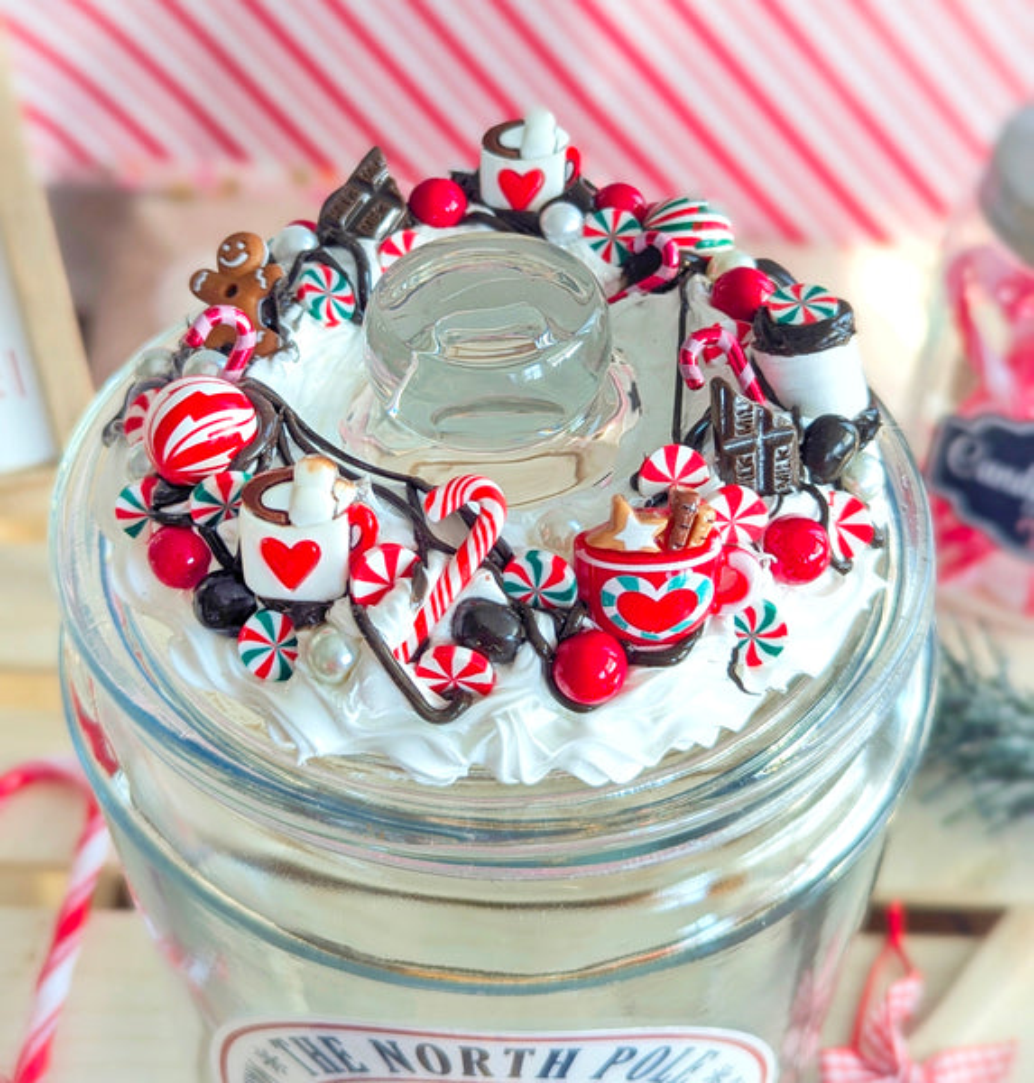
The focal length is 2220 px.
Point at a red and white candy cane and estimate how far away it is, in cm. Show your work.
Location: (462, 555)
Endpoints: (406, 661), (484, 479)
Apparent size = sqrt((484 - 406)**2 + (661 - 479)**2) = 198 px
Physical size ~ 3.1 cm
Depth = focal length * physical size / apparent size = 2220 * 3.1 / 198 = 34.8 cm
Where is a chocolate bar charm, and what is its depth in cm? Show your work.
Location: (753, 443)
Endpoints: (711, 381), (791, 491)
Apparent size = sqrt((791 - 711)**2 + (491 - 381)**2) = 136 px
Physical size ~ 2.2 cm
Depth = focal length * physical size / apparent size = 2220 * 2.2 / 136 = 35.9 cm
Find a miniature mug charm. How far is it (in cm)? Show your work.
Location: (650, 571)
Endpoints: (605, 630), (702, 502)
Apparent size = sqrt((702 - 605)**2 + (630 - 502)**2) = 161 px
Physical size ~ 2.5 cm
Depth = focal length * physical size / apparent size = 2220 * 2.5 / 161 = 34.5 cm
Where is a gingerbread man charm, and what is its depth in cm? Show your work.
Location: (240, 287)
Endpoints: (235, 233), (260, 356)
Apparent size = sqrt((260 - 235)**2 + (356 - 233)**2) = 126 px
Physical size ~ 2.2 cm
Depth = focal length * physical size / apparent size = 2220 * 2.2 / 126 = 38.8 cm
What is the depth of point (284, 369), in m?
0.39
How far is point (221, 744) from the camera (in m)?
0.37
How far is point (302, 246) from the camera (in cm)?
40.4
